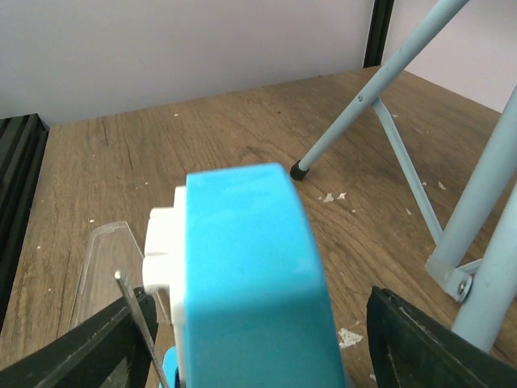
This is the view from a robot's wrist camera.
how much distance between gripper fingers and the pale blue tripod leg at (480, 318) about 81 millimetres
